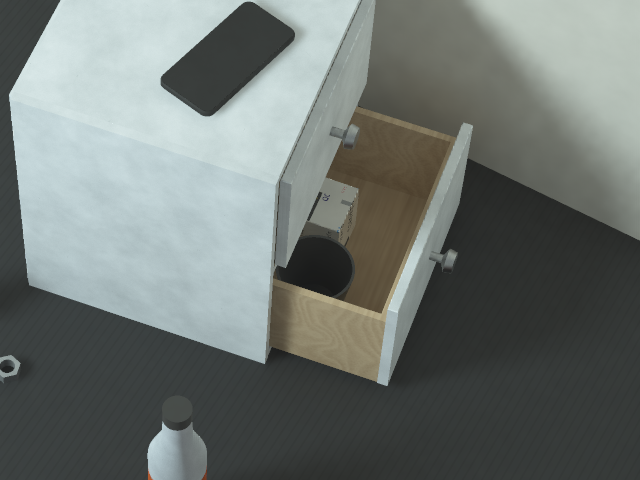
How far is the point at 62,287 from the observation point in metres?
2.588

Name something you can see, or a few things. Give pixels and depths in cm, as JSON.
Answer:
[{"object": "phone", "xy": [227, 58], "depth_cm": 235.1}]

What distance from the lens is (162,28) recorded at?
2.379 meters

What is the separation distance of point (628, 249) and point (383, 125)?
0.327 m

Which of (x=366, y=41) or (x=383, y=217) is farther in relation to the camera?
(x=383, y=217)

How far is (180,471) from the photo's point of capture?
2323 mm

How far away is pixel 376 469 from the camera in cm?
250.3

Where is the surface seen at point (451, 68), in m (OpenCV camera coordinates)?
(0.149, -0.194, 2.623)

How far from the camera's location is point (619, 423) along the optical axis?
8.366 feet

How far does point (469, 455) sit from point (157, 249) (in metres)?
0.407

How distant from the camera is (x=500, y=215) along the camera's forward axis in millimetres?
2694

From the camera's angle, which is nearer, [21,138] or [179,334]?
[21,138]

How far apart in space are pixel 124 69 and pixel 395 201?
45.7 cm

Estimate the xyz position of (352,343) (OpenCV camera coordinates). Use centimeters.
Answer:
(3.5, 11.2, 250.4)

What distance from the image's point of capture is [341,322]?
2.477 m

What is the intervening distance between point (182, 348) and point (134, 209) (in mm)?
231

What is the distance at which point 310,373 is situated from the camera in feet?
8.415
